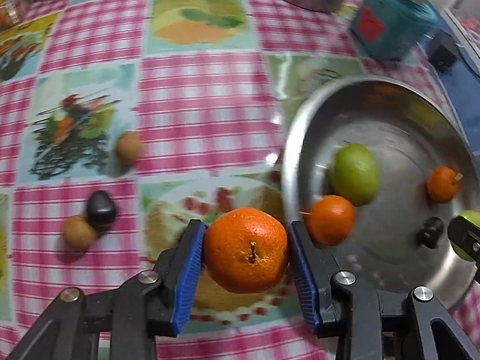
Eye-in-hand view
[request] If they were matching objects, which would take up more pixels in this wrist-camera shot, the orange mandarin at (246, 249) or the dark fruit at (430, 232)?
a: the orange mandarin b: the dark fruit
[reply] a
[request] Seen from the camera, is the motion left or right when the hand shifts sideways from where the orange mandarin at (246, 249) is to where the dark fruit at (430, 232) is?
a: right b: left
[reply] a
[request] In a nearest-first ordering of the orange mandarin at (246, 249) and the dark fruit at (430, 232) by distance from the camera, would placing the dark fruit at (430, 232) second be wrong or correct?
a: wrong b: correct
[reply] b
